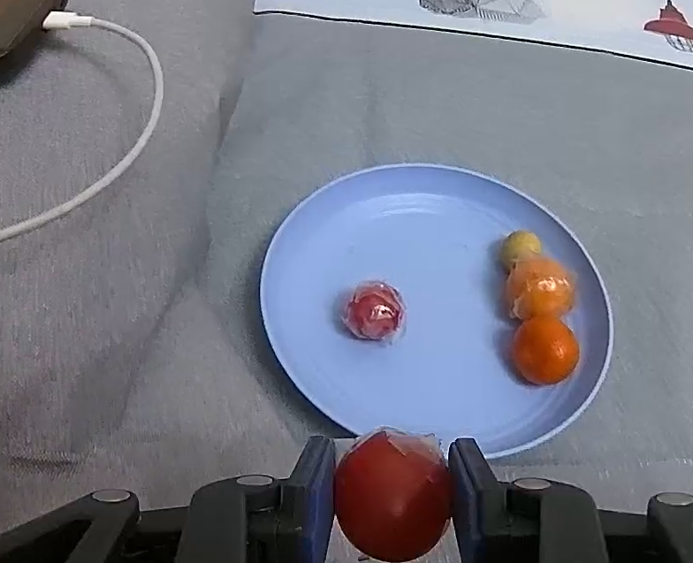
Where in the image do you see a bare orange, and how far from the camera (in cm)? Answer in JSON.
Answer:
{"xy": [544, 351], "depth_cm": 34.1}

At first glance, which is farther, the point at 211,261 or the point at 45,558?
the point at 211,261

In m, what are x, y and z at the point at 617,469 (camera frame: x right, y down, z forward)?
(0.147, 0.103, 0.327)

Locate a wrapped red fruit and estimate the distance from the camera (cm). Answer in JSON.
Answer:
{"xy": [374, 311], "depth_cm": 34.8}

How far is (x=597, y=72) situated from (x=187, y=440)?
47.4 centimetres

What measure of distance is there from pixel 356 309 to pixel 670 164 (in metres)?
0.307

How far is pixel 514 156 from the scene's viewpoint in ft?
1.544

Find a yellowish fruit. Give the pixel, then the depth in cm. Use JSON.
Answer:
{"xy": [520, 249], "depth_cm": 38.6}

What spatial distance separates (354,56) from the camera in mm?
528

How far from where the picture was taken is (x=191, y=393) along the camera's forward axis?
0.309 meters

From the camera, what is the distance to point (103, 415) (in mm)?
245

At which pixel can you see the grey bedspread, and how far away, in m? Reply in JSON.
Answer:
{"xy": [681, 323], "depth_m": 0.388}

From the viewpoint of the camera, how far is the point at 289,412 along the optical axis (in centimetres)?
32.8

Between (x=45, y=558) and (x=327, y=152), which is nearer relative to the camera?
(x=45, y=558)

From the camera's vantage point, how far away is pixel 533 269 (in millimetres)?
367

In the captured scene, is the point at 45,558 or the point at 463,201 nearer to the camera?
the point at 45,558

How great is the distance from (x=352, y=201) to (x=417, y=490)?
0.296 meters

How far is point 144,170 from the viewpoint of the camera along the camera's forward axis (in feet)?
0.935

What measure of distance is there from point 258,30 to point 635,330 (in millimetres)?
389

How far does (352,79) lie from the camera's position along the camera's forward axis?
510 mm

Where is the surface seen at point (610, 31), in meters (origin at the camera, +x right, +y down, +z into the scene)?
(0.260, -0.253, 0.587)
